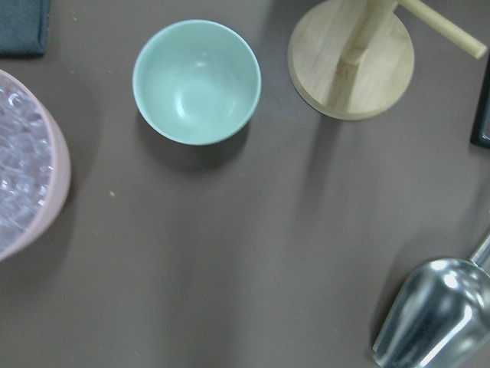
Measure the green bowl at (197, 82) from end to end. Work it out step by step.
Real span ≈ 13.4 cm
Endpoints: (132, 82), (260, 82)
Span in pixels = 260 − 132 = 128 px
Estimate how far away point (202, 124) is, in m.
0.410
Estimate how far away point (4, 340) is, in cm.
39.8
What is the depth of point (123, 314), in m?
0.399
